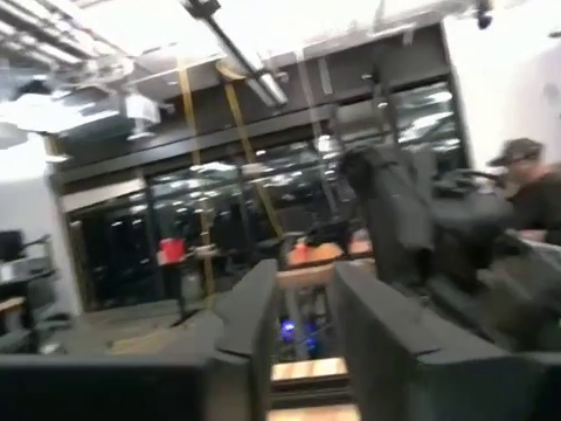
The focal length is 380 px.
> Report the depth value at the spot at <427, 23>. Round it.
430 cm
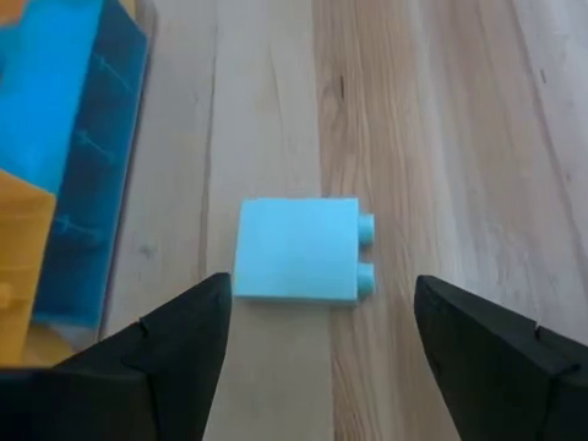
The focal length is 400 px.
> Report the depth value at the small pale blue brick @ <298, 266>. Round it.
12 cm
